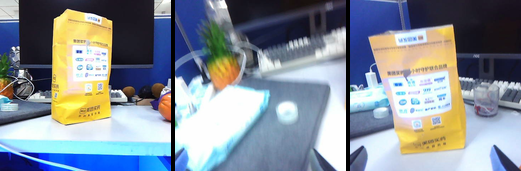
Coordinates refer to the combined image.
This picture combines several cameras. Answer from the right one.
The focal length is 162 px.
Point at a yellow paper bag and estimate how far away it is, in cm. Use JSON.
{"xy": [424, 89], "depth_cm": 31.0}
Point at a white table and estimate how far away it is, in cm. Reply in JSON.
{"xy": [495, 135], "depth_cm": 42.3}
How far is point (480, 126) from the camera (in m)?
0.47
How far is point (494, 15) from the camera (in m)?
0.51
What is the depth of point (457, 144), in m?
0.38
